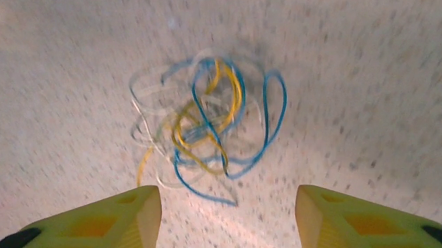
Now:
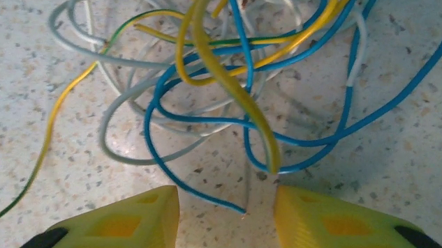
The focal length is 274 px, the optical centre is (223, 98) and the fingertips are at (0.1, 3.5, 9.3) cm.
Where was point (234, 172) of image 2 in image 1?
[227, 186]
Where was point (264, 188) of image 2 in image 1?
[243, 191]
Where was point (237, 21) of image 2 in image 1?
[203, 115]
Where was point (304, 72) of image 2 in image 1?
[247, 127]
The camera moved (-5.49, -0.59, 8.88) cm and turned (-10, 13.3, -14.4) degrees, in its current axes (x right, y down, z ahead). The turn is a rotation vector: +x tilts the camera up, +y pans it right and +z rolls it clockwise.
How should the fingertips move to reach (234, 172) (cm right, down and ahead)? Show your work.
Same point in image 1: (227, 186)
Lens distortion: small
With the camera's turn undone = (227, 186) rotated by (10, -13.3, 14.4) degrees = (148, 128)
Shift in x = 148 − 234 = -86 px
Pixels from centre = 148 − 223 = -75 px
Depth = (focal length × move right − pixels from centre × move ahead) ÷ shift = (274 × (-5.49) − (-75) × 8.88) ÷ (-86) = (-1504.26 − (-666)) ÷ (-86) = -838.26 ÷ (-86) = 9.7 cm
Right of the camera = (x − centre x) × depth ÷ focal length = (234 − 223) × 9.7 ÷ 274 = 0.4 cm
Down from the camera = (y − centre y) × depth ÷ focal length = (172 − 98) × 9.7 ÷ 274 = 2.6 cm
From the fingertips = (right, down, depth) − fingertips = (0.4, 2.6, 9.7) − (0.1, 3.5, 9.3) = (0.3, -0.9, 0.4) cm
Would the fingertips close on that exact spot? maybe
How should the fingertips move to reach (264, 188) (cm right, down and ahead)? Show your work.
Same point in image 1: (243, 191)
Lens distortion: small
With the camera's turn undone = (243, 191) rotated by (10, -13.3, 14.4) degrees = (163, 136)
Shift in x = 163 − 264 = -101 px
Pixels from centre = 163 − 223 = -60 px
Depth = (focal length × move right − pixels from centre × move ahead) ÷ shift = (274 × (-5.49) − (-60) × 8.88) ÷ (-101) = (-1504.26 − (-532.8)) ÷ (-101) = -971.46 ÷ (-101) = 9.6 cm
Right of the camera = (x − centre x) × depth ÷ focal length = (264 − 223) × 9.6 ÷ 274 = 1.4 cm
Down from the camera = (y − centre y) × depth ÷ focal length = (188 − 98) × 9.6 ÷ 274 = 3.2 cm
From the fingertips = (right, down, depth) − fingertips = (1.4, 3.2, 9.6) − (0.1, 3.5, 9.3) = (1.3, -0.3, 0.3) cm
Would the fingertips close on that exact spot? yes
